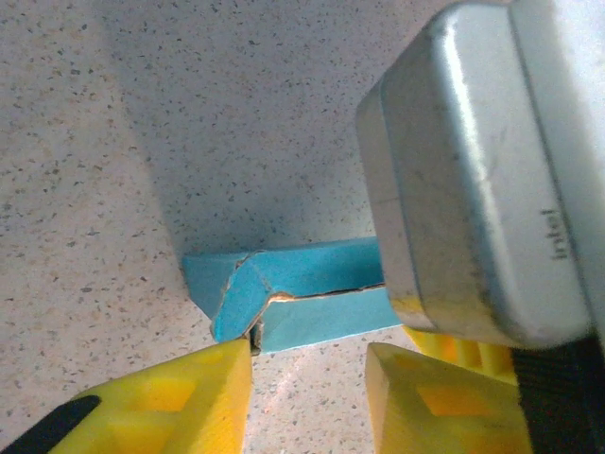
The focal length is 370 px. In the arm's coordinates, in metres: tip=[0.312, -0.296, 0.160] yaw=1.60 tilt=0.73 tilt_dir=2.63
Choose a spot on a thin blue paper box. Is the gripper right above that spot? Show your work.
Thin blue paper box: at (318, 292)
Spot straight below the gripper: (285, 350)
Error right in the picture ≈ 0.007 m
Error up in the picture ≈ 0.017 m
Picture right, in the arm's axes = (cos(yaw), sin(yaw)) = (cos(1.60), sin(1.60)) = (-0.029, 1.000)
Picture up, in the arm's axes = (-sin(yaw), cos(yaw)) = (-1.000, -0.029)
Move = error right * picture right + error up * picture up = 0.007 * (-0.029, 1.000) + 0.017 * (-1.000, -0.029) = (-0.017, 0.007) m
New position = tip + move = (0.312, -0.296) + (-0.017, 0.007) = (0.295, -0.289) m
Distance to move = sqrt((-0.017)^2 + 0.007^2) = 0.018 m
Lined up (within 0.02 m)? 0.018 < 0.02, so yes
